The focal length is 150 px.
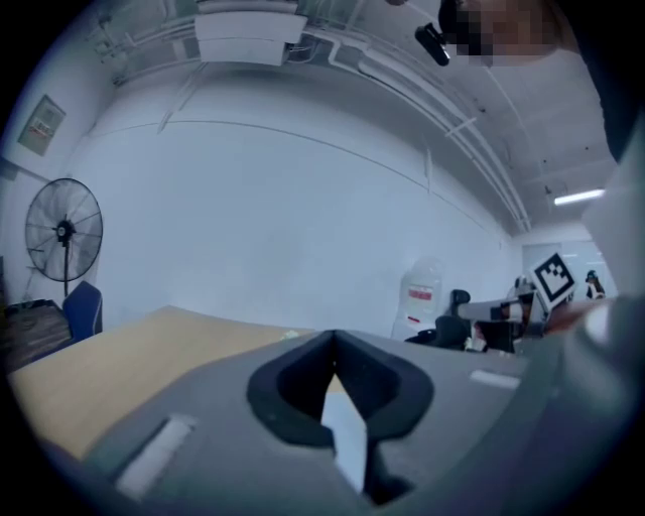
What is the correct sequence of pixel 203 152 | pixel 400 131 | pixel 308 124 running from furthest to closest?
1. pixel 400 131
2. pixel 308 124
3. pixel 203 152

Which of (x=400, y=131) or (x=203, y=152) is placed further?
(x=400, y=131)

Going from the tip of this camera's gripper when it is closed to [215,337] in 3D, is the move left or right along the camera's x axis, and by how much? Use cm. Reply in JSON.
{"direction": "left", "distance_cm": 55.5}

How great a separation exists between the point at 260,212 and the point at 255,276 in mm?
437

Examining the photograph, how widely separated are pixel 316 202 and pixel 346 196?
266 mm

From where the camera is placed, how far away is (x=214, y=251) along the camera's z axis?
0.85m

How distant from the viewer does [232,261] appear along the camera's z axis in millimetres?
884

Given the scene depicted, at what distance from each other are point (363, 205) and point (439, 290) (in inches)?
38.69

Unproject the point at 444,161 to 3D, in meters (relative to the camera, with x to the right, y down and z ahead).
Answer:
(1.894, -1.526, 1.823)

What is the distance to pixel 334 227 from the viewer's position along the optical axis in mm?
1138

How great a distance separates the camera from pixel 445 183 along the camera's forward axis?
5.791 ft

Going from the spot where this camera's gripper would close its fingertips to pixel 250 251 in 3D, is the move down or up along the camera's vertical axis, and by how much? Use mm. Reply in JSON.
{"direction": "up", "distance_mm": 90}

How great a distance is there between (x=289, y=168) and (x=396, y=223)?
105.8 cm

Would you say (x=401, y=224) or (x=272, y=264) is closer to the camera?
(x=272, y=264)

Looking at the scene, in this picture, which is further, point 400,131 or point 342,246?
point 400,131

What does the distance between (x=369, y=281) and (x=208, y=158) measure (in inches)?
63.18

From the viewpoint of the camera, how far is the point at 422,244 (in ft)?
4.77

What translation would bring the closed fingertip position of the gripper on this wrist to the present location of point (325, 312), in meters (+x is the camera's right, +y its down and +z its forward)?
(-0.016, 0.349, 0.947)

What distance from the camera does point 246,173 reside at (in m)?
0.95

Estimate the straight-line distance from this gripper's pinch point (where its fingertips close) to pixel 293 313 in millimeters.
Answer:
960

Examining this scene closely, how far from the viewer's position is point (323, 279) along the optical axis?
1.07 meters

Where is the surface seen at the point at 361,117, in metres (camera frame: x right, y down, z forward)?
(0.412, -1.646, 1.391)

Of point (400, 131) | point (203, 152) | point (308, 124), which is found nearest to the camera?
point (203, 152)

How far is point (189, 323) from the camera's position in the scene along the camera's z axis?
62.1cm

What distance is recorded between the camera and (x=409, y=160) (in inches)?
61.00

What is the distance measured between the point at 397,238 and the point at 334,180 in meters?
0.77

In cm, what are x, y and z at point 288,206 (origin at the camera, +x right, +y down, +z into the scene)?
(-26.7, -36.5, 103.8)
